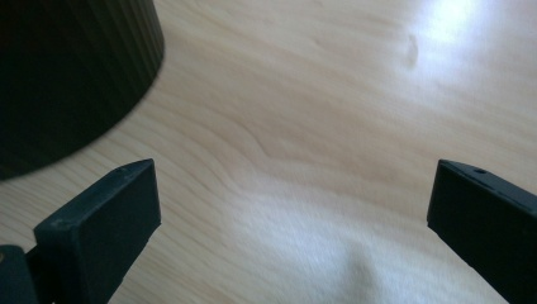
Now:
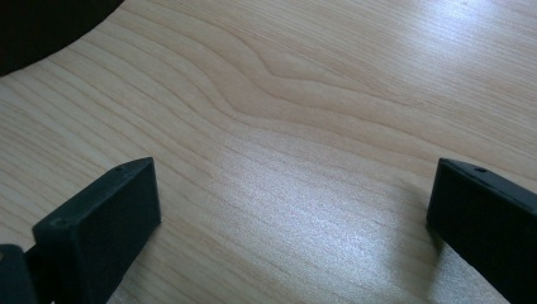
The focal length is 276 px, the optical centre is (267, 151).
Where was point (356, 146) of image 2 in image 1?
[335, 215]
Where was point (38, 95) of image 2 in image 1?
[84, 179]
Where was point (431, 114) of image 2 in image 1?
[394, 186]
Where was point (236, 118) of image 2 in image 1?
[241, 195]
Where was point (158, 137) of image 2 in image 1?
[181, 213]
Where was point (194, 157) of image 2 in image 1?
[210, 229]
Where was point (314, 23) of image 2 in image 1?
[300, 109]
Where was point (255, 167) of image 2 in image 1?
[257, 236]
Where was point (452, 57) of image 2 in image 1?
[410, 136]
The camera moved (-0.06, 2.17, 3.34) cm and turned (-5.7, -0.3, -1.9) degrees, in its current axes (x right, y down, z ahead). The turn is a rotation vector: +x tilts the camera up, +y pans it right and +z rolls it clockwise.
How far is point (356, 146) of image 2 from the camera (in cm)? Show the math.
In image 1: (335, 215)
Lens distortion: small
Corrected for the turn = (335, 215) rotated by (5.7, 0.3, 1.9) degrees = (334, 189)
Disparity in y = 189 − 146 = 43 px
Pixels from centre = 189 − 151 = 38 px
Depth = (focal length × move down − pixels from centre × move ahead) / disparity = (276 × 2.17 − 38 × 3.34) / 43 = (598.92 − 126.92) / 43 = 472 / 43 = 11.0 cm
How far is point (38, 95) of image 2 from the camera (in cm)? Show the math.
In image 1: (84, 179)
Lens distortion: small
Corrected for the turn = (84, 179) rotated by (5.7, 0.3, 1.9) degrees = (86, 145)
Disparity in y = 145 − 95 = 50 px
Pixels from centre = 145 − 151 = -6 px
Depth = (focal length × move down − pixels from centre × move ahead) / disparity = (276 × 2.17 − (-6) × 3.34) / 50 = (598.92 − (-20.04)) / 50 = 618.96 / 50 = 12.4 cm
